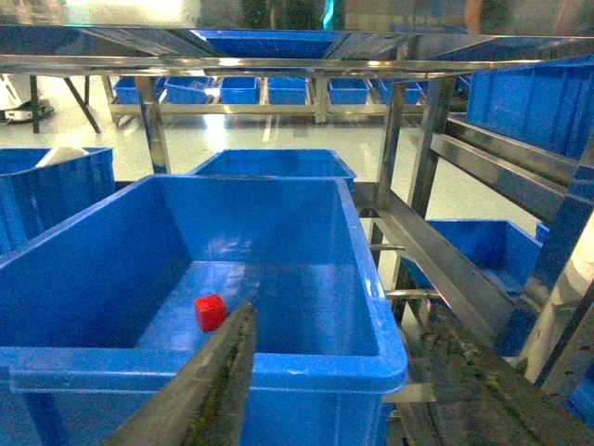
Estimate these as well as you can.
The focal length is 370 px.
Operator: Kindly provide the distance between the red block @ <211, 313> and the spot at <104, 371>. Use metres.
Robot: About 0.303 metres.
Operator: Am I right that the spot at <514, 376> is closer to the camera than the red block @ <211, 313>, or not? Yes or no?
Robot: Yes.
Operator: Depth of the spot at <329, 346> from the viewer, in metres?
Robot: About 0.503 metres.
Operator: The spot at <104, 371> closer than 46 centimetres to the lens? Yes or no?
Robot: Yes.
